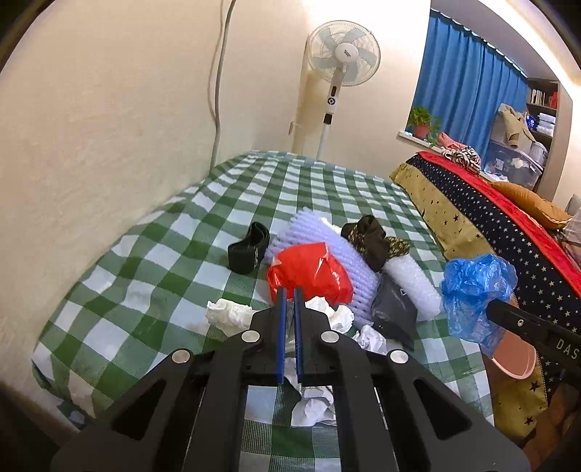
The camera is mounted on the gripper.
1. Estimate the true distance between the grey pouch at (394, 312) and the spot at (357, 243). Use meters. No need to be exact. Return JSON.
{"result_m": 0.09}
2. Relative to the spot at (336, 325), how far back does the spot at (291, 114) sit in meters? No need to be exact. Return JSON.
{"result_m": 1.02}
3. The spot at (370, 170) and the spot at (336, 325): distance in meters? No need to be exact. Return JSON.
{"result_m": 1.66}
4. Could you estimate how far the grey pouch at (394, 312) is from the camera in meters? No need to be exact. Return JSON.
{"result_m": 0.20}
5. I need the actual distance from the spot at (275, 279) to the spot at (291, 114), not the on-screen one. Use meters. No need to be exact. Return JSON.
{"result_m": 1.21}
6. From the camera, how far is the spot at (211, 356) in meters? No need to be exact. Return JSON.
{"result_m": 0.07}
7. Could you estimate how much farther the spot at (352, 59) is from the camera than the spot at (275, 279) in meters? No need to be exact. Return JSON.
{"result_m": 0.69}
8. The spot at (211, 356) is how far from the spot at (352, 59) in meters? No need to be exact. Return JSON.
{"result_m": 1.36}
